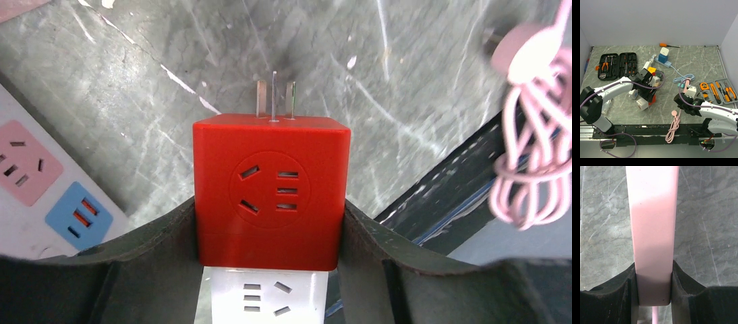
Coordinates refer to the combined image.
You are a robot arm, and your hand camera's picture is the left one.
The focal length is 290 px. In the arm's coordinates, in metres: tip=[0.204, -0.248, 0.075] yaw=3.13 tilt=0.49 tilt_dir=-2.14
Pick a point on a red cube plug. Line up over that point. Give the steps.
Red cube plug: at (271, 182)
Where the gripper would land: (273, 198)
Offset right in the image ~ -0.006 m
Offset up in the image ~ 0.025 m
Image right, in the arm's axes = (cos(yaw), sin(yaw)) = (cos(3.13), sin(3.13)) = (-1.000, 0.012)
Image up, in the arm's axes = (-sin(yaw), cos(yaw)) = (-0.012, -1.000)
Move = offset right * image right + offset up * image up = -0.006 * (-1.000, 0.012) + 0.025 * (-0.012, -1.000) = (0.006, -0.025) m
Goal = tip + move = (0.204, -0.248) + (0.006, -0.025) = (0.210, -0.273) m
Distance to move = sqrt(0.006**2 + (-0.025)**2) = 0.026 m
Lined up before the move (within 0.02 m)? 0.026 >= 0.02, so no
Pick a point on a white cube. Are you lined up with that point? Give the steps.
White cube: at (262, 295)
Where the gripper would land: (273, 198)
Offset right in the image ~ -0.013 m
Offset up in the image ~ -0.033 m
Image right, in the arm's axes = (cos(yaw), sin(yaw)) = (cos(3.13), sin(3.13)) = (-1.000, 0.012)
Image up, in the arm's axes = (-sin(yaw), cos(yaw)) = (-0.012, -1.000)
Move = offset right * image right + offset up * image up = -0.013 * (-1.000, 0.012) + (-0.033) * (-0.012, -1.000) = (0.013, 0.033) m
Goal = tip + move = (0.204, -0.248) + (0.013, 0.033) = (0.217, -0.215) m
Distance to move = sqrt(0.013**2 + 0.033**2) = 0.035 m
Lined up (within 0.02 m)? 0.035 >= 0.02, so no
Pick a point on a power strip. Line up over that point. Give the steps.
Power strip: at (40, 182)
Where the gripper would land: (273, 198)
Offset right in the image ~ -0.113 m
Offset up in the image ~ 0.008 m
Image right, in the arm's axes = (cos(yaw), sin(yaw)) = (cos(3.13), sin(3.13)) = (-1.000, 0.012)
Image up, in the arm's axes = (-sin(yaw), cos(yaw)) = (-0.012, -1.000)
Move = offset right * image right + offset up * image up = -0.113 * (-1.000, 0.012) + 0.008 * (-0.012, -1.000) = (0.113, -0.009) m
Goal = tip + move = (0.204, -0.248) + (0.113, -0.009) = (0.317, -0.257) m
Distance to move = sqrt(0.113**2 + (-0.009)**2) = 0.113 m
Lined up before the move (within 0.02 m)? 0.113 >= 0.02, so no
